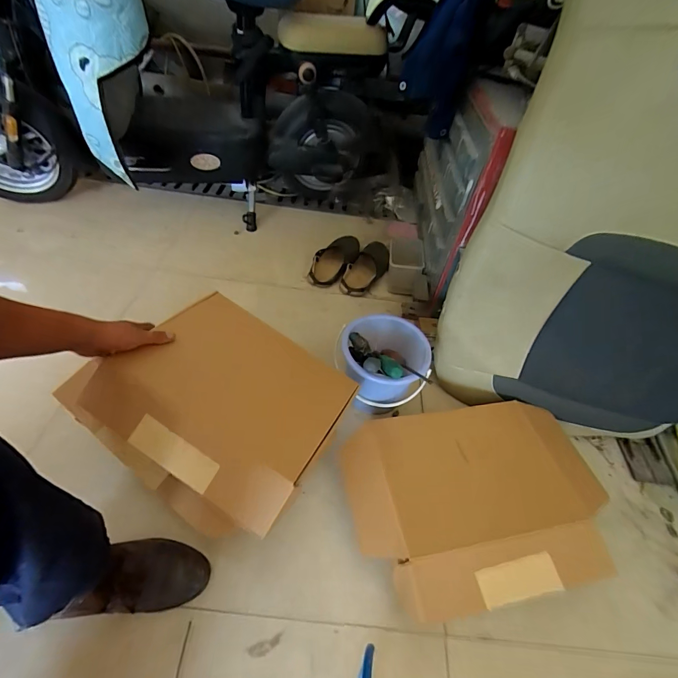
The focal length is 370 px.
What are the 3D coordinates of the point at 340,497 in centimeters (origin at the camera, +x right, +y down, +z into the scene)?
(0.2, 31.1, 71.5)

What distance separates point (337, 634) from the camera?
584mm

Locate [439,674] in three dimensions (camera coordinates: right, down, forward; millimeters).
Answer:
(157, 523, 570)

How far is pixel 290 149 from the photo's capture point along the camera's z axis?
1.263 m

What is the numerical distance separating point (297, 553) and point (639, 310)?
2.458 ft

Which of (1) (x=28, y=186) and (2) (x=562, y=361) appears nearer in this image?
(2) (x=562, y=361)

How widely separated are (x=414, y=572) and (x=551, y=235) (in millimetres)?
599

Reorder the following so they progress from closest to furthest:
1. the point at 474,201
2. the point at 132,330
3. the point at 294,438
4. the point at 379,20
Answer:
1. the point at 132,330
2. the point at 294,438
3. the point at 474,201
4. the point at 379,20

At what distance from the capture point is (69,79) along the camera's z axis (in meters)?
0.808

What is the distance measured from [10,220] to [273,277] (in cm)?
97.0

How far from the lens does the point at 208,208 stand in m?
1.436

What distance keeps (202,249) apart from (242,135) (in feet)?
1.307

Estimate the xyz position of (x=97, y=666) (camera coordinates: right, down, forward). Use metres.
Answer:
(-0.349, 0.474, 0.529)

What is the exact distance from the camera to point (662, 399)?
2.419 ft

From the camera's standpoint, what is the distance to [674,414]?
76.6cm

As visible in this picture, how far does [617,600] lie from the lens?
25.98 inches

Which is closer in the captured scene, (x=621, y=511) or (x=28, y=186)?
(x=621, y=511)

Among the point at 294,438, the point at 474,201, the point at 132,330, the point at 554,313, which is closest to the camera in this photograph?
the point at 132,330

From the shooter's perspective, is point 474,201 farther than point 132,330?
Yes

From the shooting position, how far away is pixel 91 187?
56.55 inches

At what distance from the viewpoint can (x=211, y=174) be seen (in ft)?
4.039

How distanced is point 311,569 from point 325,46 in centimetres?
138.1

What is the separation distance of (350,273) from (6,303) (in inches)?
35.05
